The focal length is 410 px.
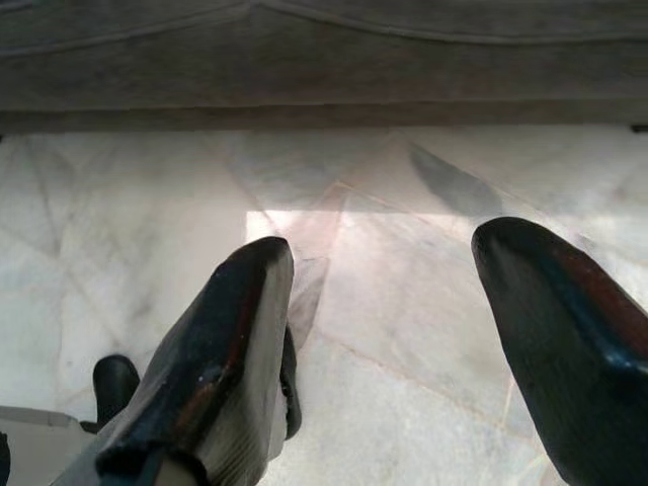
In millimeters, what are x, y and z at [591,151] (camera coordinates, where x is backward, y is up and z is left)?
(-741, 157, -482)

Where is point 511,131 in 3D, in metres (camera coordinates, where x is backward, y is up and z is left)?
(-0.733, 0.191, -0.333)

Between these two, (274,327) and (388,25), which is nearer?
(274,327)

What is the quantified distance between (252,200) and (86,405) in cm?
42.4

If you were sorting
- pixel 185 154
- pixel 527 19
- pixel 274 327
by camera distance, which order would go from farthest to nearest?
1. pixel 185 154
2. pixel 527 19
3. pixel 274 327

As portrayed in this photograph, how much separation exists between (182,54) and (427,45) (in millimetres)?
223

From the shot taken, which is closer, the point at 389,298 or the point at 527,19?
the point at 527,19

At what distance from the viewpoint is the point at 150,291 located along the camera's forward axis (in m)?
0.671

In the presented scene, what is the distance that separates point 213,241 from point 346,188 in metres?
0.240

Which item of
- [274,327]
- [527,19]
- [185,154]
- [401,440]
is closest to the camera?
[274,327]

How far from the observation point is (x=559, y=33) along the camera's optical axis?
1.142 feet

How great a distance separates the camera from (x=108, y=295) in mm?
674

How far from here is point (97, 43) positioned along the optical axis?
13.97 inches

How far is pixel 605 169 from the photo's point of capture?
73.2 cm

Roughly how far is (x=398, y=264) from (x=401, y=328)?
103mm

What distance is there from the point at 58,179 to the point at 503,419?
85.4 cm

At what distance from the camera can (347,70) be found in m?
0.409

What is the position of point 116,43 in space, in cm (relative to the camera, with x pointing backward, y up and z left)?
(-35.6, 17.0, 18.3)

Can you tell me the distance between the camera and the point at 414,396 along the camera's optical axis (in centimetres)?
63.6

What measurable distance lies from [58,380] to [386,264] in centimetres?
56.4

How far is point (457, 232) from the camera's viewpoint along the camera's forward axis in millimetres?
684

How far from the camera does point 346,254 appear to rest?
2.223 feet

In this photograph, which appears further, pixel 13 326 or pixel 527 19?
pixel 13 326
